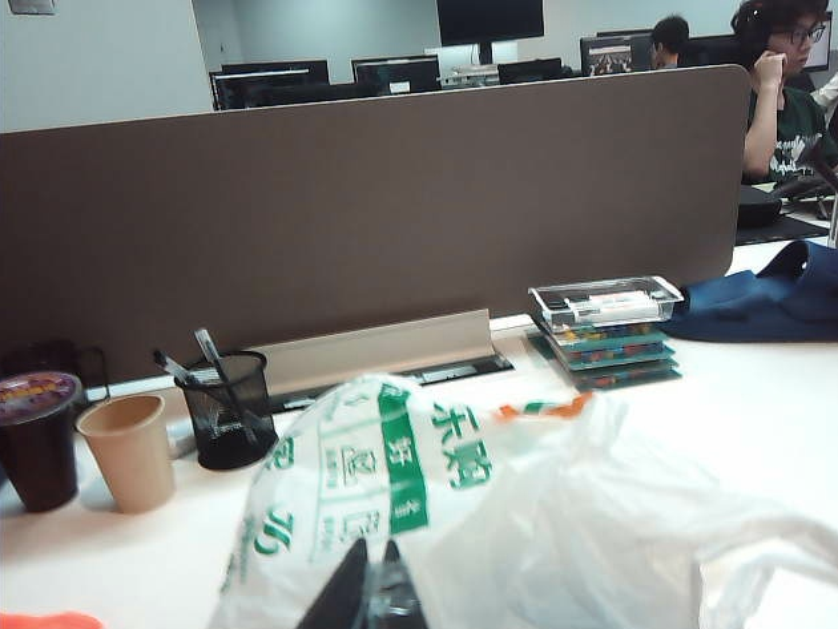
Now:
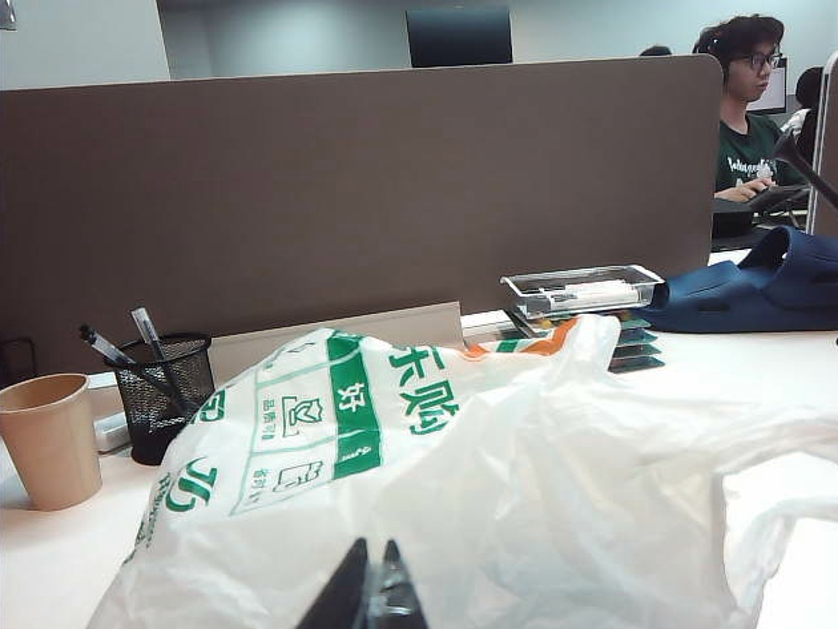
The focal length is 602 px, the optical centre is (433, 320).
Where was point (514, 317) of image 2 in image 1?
[540, 325]
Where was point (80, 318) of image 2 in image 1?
[147, 335]
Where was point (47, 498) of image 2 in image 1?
[131, 503]
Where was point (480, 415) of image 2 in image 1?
[509, 481]
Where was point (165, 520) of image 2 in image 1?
[256, 563]
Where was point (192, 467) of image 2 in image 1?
[273, 513]
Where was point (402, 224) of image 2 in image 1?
[435, 237]
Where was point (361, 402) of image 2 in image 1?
[408, 457]
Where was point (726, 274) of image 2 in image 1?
[746, 285]
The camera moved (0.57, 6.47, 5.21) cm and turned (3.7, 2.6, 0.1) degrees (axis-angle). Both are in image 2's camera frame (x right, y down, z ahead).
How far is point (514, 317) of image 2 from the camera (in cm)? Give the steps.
Same point in image 1: (540, 325)
Lens distortion: small
With the camera's turn undone = (540, 325) rotated by (-3.7, -2.6, -0.1) degrees = (512, 364)
Disparity in y = 364 - 317 = 47 px
Pixels from centre = 364 - 320 = 44 px
Depth = (focal length × move down - pixels from centre × move ahead) / disparity = (602 × 6.47 - 44 × 5.21) / 47 = (3894.94 - 229.24) / 47 = 3665.7 / 47 = 78.0 cm
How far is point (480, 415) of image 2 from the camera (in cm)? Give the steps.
Same point in image 1: (509, 481)
Lens distortion: small
With the camera's turn undone = (509, 481) rotated by (-3.7, -2.6, -0.1) degrees = (483, 522)
Disparity in y = 522 - 415 = 107 px
Pixels from centre = 522 - 320 = 202 px
Depth = (focal length × move down - pixels from centre × move ahead) / disparity = (602 × 6.47 - 202 × 5.21) / 107 = (3894.94 - 1052.42) / 107 = 2842.52 / 107 = 26.6 cm
